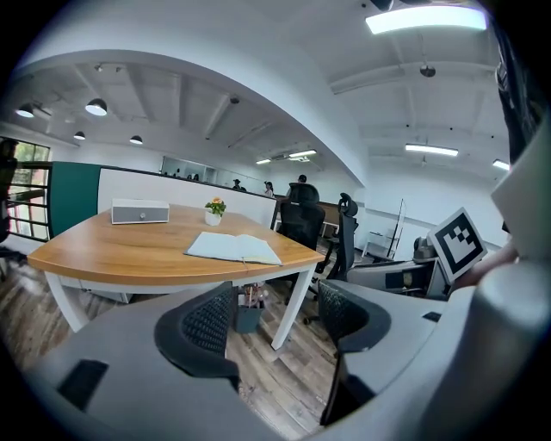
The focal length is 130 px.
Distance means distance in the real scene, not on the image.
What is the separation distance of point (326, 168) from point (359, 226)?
8.334ft

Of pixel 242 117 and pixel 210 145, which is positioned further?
pixel 210 145

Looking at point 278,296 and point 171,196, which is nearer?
point 171,196

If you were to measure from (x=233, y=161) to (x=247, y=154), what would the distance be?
2.419 ft

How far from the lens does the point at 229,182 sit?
5533mm

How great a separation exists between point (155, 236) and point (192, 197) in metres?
0.82

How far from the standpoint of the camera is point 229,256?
1.218ft

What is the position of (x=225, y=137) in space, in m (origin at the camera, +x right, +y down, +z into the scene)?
(-2.189, -3.613, 4.945)

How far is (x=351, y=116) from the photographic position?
96.20 inches

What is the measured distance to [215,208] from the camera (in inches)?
25.12

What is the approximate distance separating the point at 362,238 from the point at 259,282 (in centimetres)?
402.1

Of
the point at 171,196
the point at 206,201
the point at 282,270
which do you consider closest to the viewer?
the point at 282,270

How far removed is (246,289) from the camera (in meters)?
0.86

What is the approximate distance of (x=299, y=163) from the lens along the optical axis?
550.5 centimetres

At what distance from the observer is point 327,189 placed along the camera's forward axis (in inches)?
184.23

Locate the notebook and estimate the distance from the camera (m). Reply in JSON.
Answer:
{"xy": [234, 249], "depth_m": 0.425}

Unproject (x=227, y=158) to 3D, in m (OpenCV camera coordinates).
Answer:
(-2.193, -2.818, 5.513)

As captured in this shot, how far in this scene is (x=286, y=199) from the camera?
128.9cm
